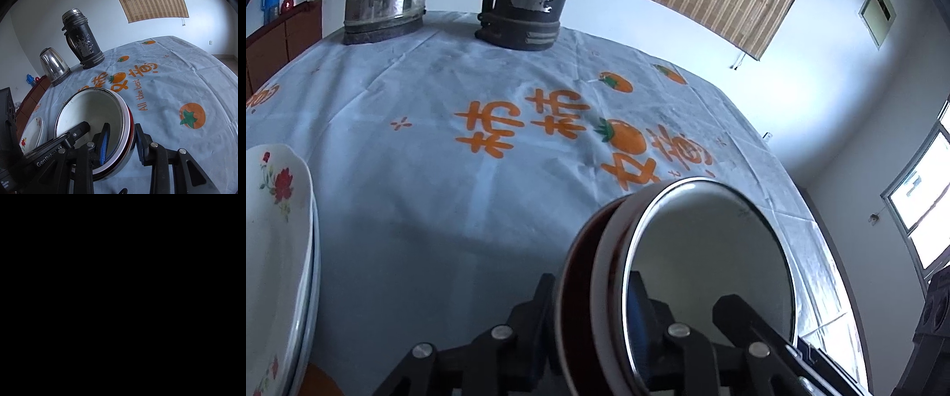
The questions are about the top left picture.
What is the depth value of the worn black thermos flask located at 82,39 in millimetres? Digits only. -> 369
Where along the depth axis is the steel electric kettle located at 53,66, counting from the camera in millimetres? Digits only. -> 468
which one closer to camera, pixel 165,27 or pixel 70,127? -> pixel 70,127
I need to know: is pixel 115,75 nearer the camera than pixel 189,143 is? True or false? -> false
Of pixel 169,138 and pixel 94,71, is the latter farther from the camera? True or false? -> true
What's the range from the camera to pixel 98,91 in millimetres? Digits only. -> 128
